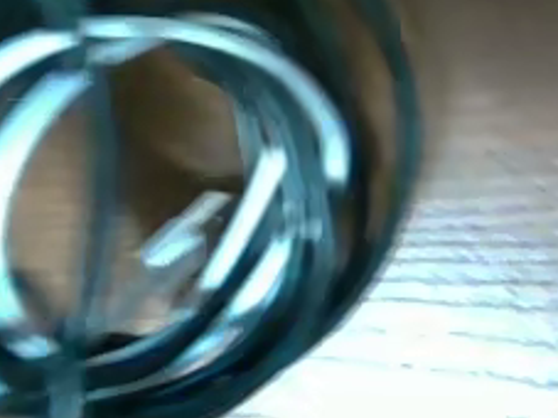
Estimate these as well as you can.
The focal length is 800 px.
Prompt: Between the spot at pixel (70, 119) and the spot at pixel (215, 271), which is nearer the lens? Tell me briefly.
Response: That's the spot at pixel (215, 271).

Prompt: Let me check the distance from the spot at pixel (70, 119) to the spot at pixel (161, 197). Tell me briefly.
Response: ~1.3in

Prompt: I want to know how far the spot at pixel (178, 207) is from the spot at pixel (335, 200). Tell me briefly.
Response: That's roughly 2.1in.

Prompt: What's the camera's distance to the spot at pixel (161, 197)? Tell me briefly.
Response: It's roughly 8.1in from the lens.

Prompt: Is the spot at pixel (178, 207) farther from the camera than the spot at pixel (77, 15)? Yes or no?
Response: Yes

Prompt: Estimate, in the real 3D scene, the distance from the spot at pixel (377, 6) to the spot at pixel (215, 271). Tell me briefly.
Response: I get 2.7in.

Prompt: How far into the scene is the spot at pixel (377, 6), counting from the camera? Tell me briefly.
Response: 7.3in from the camera.

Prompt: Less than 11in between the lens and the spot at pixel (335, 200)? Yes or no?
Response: Yes

